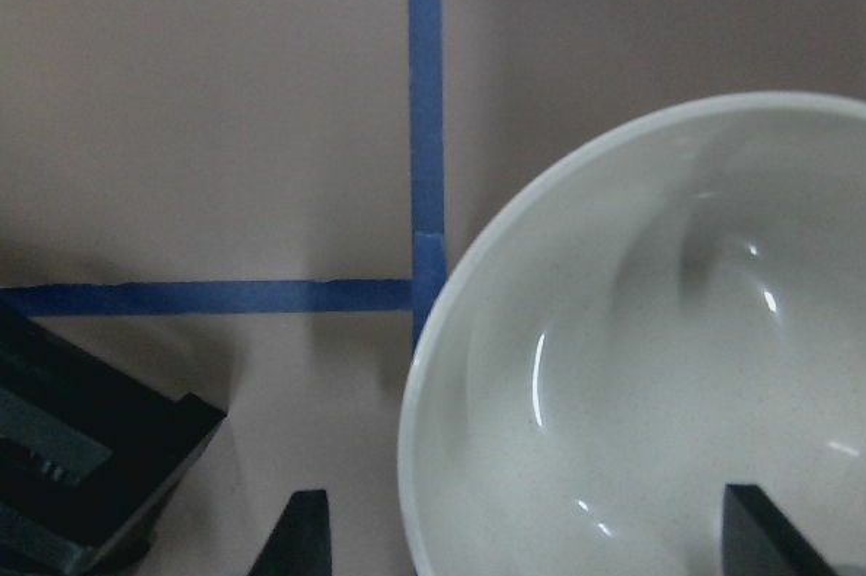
TCP correction for the bowl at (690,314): 53 millimetres right, then 37 millimetres up
the bowl depth estimate: 200 millimetres
